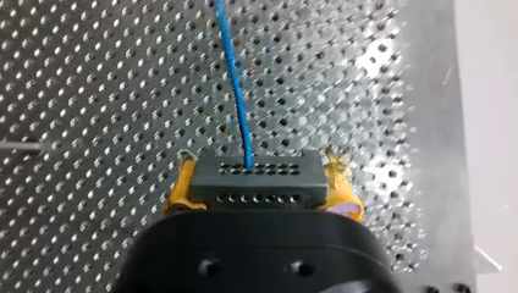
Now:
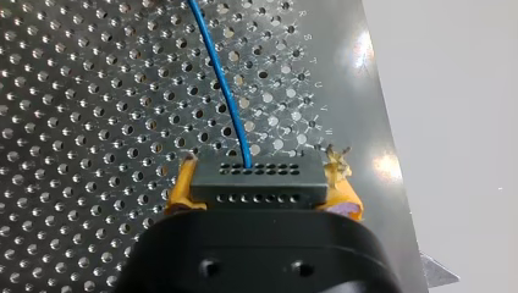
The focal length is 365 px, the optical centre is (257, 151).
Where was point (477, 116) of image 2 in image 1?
out of view
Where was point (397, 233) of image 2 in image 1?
[456, 225]
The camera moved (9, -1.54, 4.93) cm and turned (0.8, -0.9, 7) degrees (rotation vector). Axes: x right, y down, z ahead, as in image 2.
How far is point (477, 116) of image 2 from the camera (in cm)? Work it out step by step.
Match in image 1: out of view, so can't triangulate
Estimated depth ~ 38.6 cm
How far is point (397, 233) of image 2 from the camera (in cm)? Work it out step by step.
Match in image 1: (456, 225)
Lens distortion: small
Corrected for the turn = (456, 225) rotated by (-0.8, 0.9, -7) degrees = (472, 206)
Disparity in x = 472 - 397 = 75 px
Pixels from centre = 472 - 257 = 215 px
Depth = (focal length * move right - pixels from centre * move ahead) / disparity = (365 * 9 - 215 * 4.93) / 75 = (3285 - 1059.95) / 75 = 2225.05 / 75 = 29.7 cm
